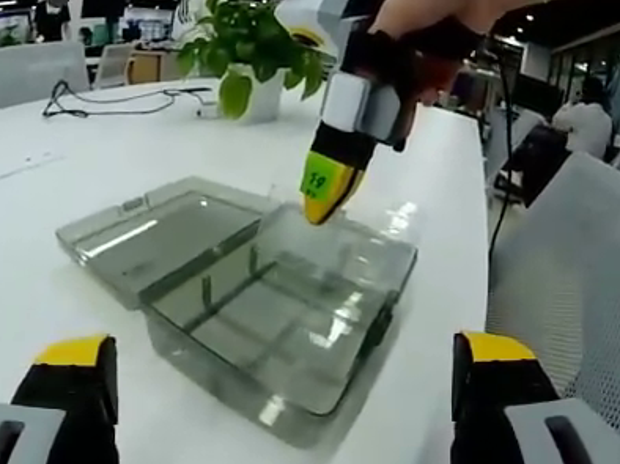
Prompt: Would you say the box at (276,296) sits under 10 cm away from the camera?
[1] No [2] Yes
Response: [1]

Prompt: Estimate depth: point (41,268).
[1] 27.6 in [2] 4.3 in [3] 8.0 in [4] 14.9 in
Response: [3]

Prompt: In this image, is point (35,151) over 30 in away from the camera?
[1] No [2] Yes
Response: [1]

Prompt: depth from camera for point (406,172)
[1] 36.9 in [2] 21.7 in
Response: [2]

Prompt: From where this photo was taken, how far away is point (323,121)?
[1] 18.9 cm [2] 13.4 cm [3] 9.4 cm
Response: [1]

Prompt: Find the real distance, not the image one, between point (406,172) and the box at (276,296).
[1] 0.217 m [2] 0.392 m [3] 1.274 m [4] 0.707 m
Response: [2]

